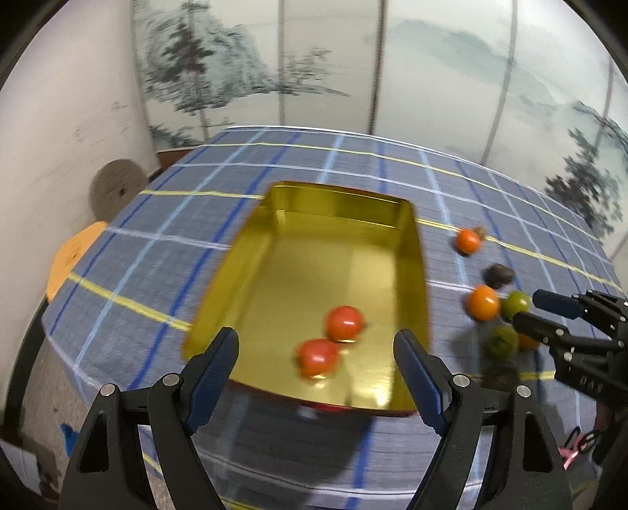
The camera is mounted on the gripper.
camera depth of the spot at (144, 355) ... 7 inches
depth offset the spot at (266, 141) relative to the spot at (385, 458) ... 15 inches
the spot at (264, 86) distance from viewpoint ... 36 inches
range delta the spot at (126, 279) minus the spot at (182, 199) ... -4 inches
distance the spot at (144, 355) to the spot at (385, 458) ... 9 inches
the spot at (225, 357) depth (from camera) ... 4 inches
